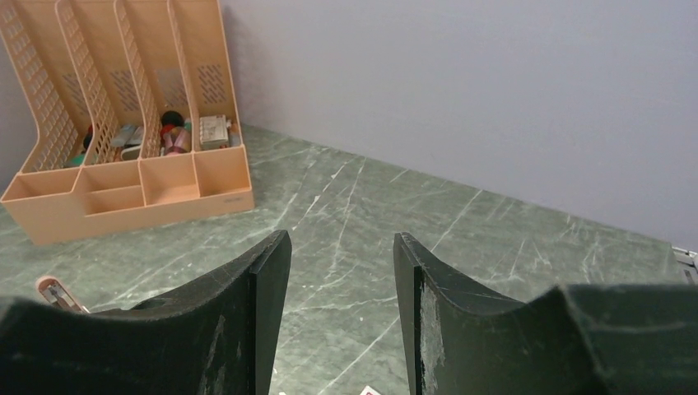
**Question:** What is the distance between the camera and the spot at pixel [534, 228]?
**Answer:** 62 cm.

**Question:** So how far away from us is the spot at pixel [295, 48] in this picture?
**Answer:** 69 cm.

**Question:** How far off is the spot at pixel [547, 143] from whoever took this picture?
**Answer:** 60 cm.

**Question:** What distance is the spot at pixel [32, 44] from the camera at?
**Answer:** 62 cm.

**Question:** Please estimate how far the spot at pixel [318, 214] lies from the spot at pixel [92, 89].
**Answer:** 47 cm.

**Question:** Which is nearer to the camera, would you say: the spot at pixel [672, 78] or the spot at pixel [92, 89]?
**Answer:** The spot at pixel [672, 78].

